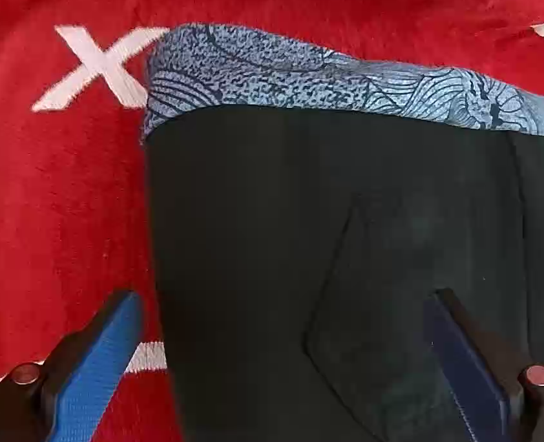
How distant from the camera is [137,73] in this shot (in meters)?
0.184

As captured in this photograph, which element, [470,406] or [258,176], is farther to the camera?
[258,176]

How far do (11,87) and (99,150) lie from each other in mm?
64

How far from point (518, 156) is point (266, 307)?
0.550ft

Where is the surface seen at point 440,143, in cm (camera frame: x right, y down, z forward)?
(7.9, -3.5, 17.1)

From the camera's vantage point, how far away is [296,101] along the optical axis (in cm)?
14.2

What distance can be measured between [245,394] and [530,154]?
199 mm

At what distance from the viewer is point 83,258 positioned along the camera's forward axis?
16.2cm

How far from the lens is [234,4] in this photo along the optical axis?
21.0cm

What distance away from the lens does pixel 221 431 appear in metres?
0.113

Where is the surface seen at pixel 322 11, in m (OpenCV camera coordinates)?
(0.033, -0.135, 0.231)

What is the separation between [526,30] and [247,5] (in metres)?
0.234

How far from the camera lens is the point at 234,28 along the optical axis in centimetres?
14.4

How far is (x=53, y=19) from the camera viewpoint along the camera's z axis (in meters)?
0.175

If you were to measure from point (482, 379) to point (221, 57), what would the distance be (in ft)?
0.434

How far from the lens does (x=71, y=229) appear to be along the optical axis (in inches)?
6.40

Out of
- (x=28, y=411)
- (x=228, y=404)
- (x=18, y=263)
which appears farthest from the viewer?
(x=18, y=263)

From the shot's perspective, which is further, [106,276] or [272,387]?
[106,276]

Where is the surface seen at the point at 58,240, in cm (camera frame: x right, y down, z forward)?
(-9.5, 1.1, 16.0)

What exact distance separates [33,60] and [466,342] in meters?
0.221

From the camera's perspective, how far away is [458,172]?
0.174m

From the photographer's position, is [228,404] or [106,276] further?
[106,276]

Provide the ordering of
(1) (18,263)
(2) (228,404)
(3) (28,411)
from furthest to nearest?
1. (1) (18,263)
2. (2) (228,404)
3. (3) (28,411)
